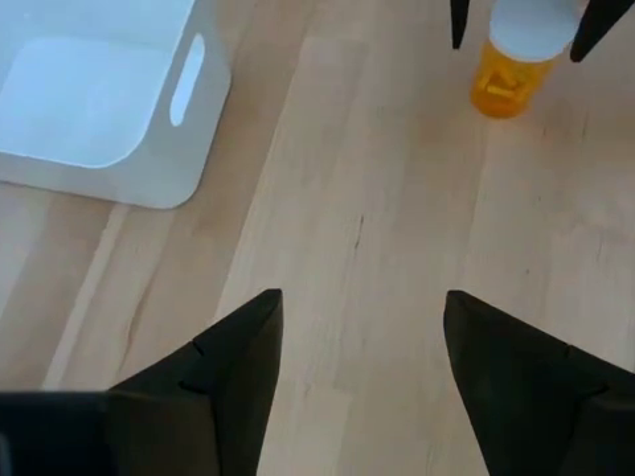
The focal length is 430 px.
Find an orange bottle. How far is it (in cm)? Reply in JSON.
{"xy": [533, 25], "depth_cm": 22.7}
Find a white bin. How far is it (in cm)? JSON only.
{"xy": [62, 98], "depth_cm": 32.1}
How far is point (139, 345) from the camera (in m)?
0.266
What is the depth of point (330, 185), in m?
0.283
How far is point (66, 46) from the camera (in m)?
0.332
